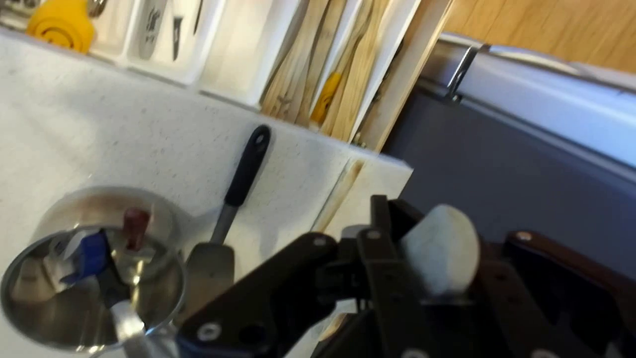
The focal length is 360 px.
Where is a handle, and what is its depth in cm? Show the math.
Location: (257, 145)
Edge pixels: (232, 206), (265, 125)
Size in pixels = √((265 − 232)² + (206 − 125)²) = 87 px
Physical size ≈ 12.3 cm
Depth = focal length × physical size ÷ size in pixels = 360 × 12.3 ÷ 87 = 50.9 cm
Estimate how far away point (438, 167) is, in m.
0.580
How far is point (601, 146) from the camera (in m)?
0.408
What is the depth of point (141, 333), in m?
0.429
